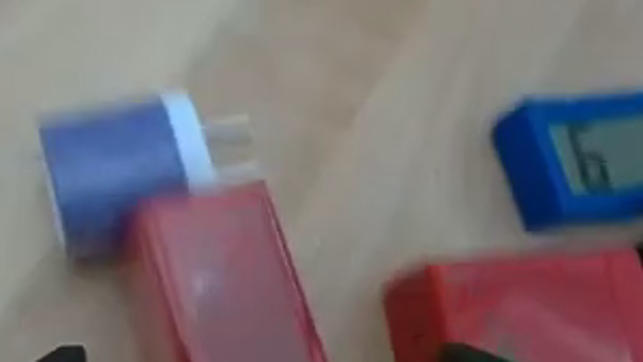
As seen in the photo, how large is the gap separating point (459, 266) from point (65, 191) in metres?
0.09

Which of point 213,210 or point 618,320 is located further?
point 618,320

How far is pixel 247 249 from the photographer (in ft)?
0.41

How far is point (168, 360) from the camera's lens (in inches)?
4.73

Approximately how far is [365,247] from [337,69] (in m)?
0.05

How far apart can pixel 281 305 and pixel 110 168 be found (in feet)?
0.15

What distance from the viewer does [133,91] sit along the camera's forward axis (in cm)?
18.0

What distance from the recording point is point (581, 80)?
237 millimetres

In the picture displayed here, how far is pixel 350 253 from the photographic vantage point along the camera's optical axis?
0.601 feet

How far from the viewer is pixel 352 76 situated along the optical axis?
207 mm

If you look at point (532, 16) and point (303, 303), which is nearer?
point (303, 303)

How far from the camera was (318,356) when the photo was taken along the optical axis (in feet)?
0.40

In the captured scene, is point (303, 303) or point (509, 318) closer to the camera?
point (303, 303)

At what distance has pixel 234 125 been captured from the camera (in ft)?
0.61

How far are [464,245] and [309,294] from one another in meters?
0.05

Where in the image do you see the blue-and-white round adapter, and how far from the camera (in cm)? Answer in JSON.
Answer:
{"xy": [114, 176], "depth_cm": 13.7}

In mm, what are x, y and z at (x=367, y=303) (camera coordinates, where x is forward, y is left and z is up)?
(179, -11, -31)

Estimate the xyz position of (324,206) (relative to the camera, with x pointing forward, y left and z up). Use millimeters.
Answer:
(186, 0, -7)
